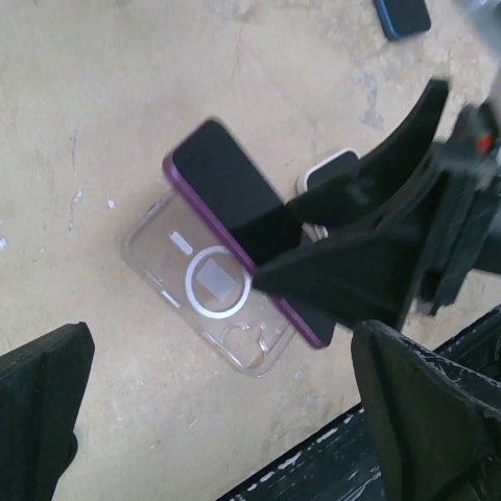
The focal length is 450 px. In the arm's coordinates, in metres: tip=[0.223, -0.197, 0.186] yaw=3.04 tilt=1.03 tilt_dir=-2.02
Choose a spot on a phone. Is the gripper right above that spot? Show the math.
Phone: at (216, 180)
Spot straight below the gripper: (105, 315)
Error right in the picture: about 0.037 m
Error up in the picture: about 0.076 m
Picture right, in the arm's axes = (cos(yaw), sin(yaw)) = (cos(3.04), sin(3.04)) = (-0.995, 0.101)
Picture up, in the arm's axes = (-sin(yaw), cos(yaw)) = (-0.101, -0.995)
Move = error right * picture right + error up * picture up = 0.037 * (-0.995, 0.101) + 0.076 * (-0.101, -0.995) = (-0.044, -0.072) m
New position = tip + move = (0.223, -0.197) + (-0.044, -0.072) = (0.179, -0.269) m
Length of the move = sqrt((-0.044)^2 + (-0.072)^2) = 0.084 m
Lined up (within 0.02 m)? 0.084 >= 0.02, so no
